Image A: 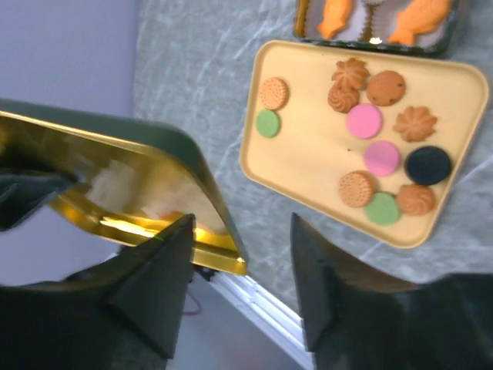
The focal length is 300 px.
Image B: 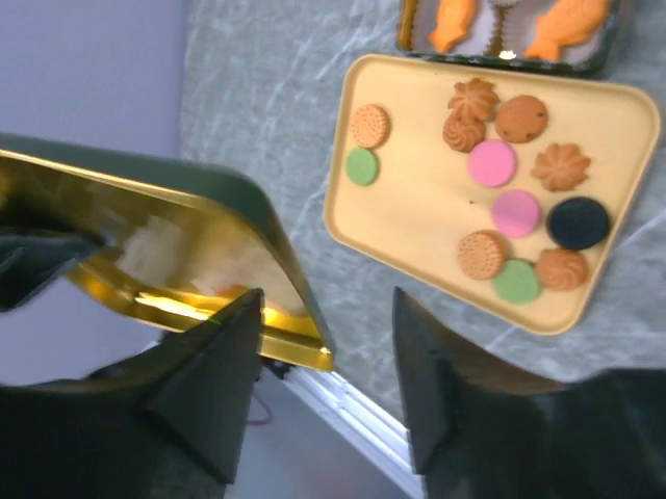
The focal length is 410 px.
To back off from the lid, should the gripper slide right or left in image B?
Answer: Right.
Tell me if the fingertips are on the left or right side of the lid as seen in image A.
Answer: Right.
